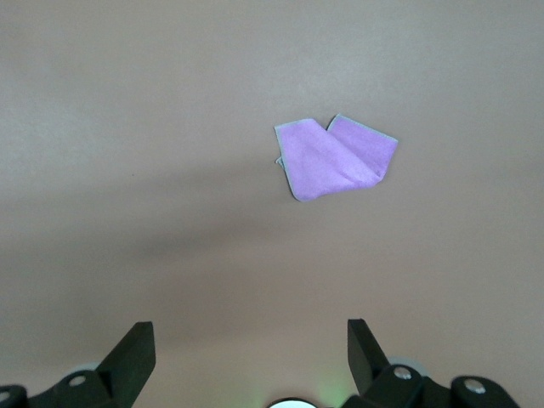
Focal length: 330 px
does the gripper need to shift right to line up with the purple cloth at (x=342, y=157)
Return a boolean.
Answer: true
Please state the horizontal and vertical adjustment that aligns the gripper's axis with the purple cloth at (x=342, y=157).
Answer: right by 12.8 centimeters, then up by 9.4 centimeters
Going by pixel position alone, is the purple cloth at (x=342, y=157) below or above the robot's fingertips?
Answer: above
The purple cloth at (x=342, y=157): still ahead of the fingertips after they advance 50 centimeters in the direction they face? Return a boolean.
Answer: false
